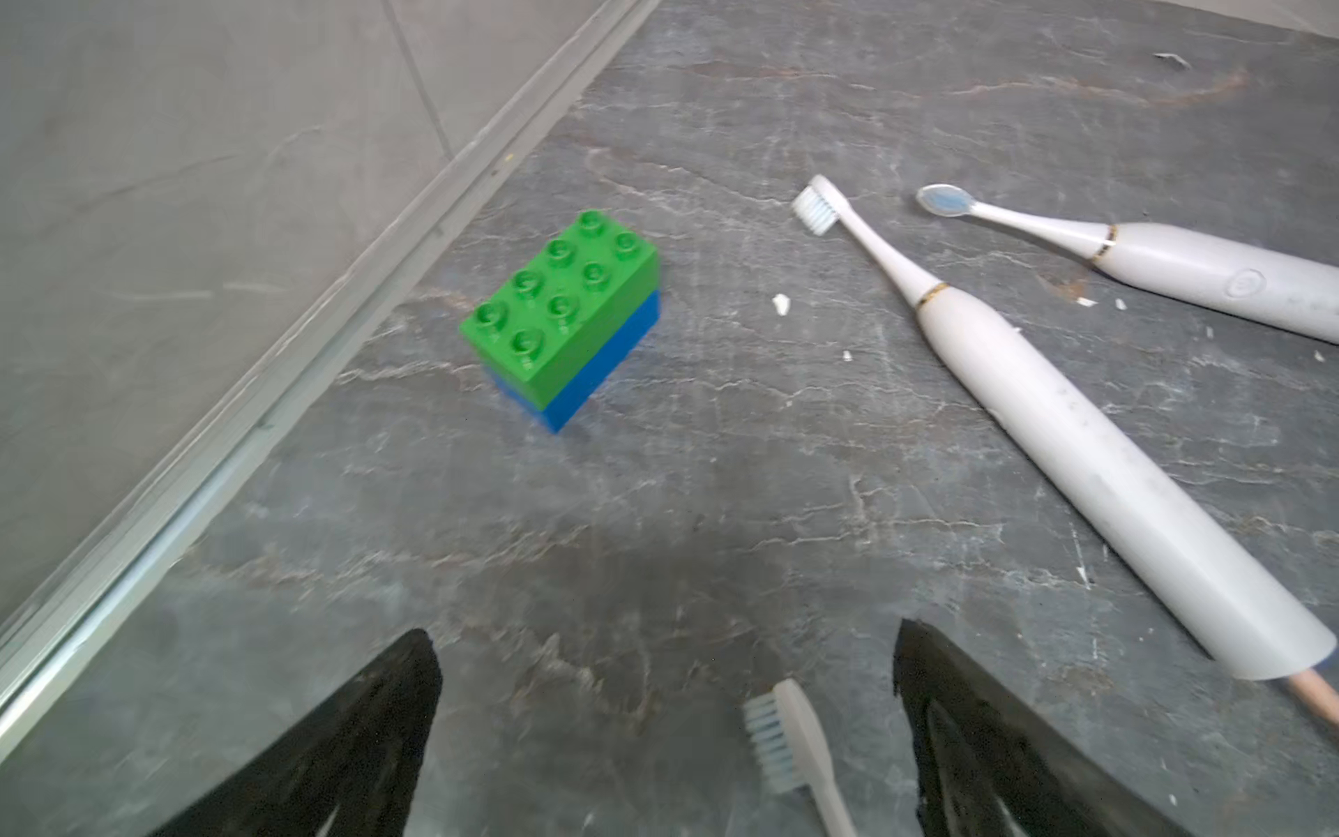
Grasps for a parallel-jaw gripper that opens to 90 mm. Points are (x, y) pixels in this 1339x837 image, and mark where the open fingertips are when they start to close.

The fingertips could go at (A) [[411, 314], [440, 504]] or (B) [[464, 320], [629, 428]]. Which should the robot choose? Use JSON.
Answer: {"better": "B", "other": "misses"}

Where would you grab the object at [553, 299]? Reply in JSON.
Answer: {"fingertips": [[461, 375], [672, 286]]}

